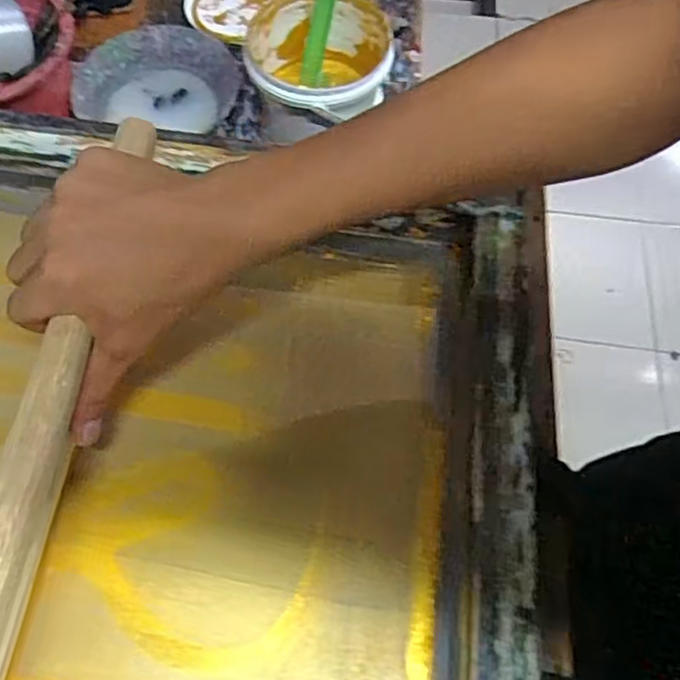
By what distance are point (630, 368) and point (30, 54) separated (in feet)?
4.17

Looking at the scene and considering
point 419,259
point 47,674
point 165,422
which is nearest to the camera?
point 47,674

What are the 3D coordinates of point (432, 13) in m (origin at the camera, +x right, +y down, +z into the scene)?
(0.231, -0.816, 1.696)

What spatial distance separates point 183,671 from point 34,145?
1.055 ft

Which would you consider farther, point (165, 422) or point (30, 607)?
point (165, 422)

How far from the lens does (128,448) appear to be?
0.40 m

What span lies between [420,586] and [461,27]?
1604mm

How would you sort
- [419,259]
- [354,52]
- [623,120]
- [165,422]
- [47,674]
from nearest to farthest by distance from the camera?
[623,120] < [47,674] < [165,422] < [419,259] < [354,52]

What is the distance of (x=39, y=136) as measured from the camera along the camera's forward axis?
0.43 metres

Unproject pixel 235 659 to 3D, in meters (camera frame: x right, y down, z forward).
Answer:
(-0.054, 0.156, 0.371)

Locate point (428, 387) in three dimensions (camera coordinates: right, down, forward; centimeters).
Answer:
(5.0, 2.6, 43.6)

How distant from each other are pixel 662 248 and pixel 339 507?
133.2 cm

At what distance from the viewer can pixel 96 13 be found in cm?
67.0

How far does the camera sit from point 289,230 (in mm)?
323

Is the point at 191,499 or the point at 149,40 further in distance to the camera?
the point at 149,40

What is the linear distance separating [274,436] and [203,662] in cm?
11.8

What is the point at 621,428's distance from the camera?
1.45 metres

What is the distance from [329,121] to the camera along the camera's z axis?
58.6cm

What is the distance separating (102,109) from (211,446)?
0.39 meters

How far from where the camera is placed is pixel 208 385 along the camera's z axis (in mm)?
431

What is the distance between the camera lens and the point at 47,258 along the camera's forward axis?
292 mm

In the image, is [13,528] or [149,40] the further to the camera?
[149,40]

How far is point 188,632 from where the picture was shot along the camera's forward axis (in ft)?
1.22
